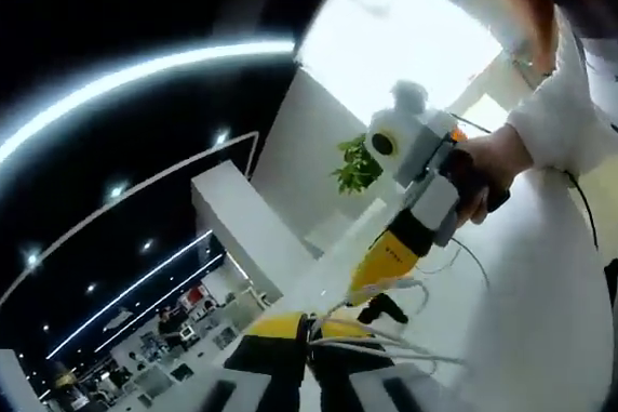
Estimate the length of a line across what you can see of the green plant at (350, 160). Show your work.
Real size ≈ 22.5 cm
Edges: (341, 144), (365, 188)
Apparent size = √((365 − 341)² + (188 − 144)²) = 50 px
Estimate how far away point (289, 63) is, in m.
2.475
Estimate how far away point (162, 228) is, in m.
3.187
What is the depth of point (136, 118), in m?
1.609
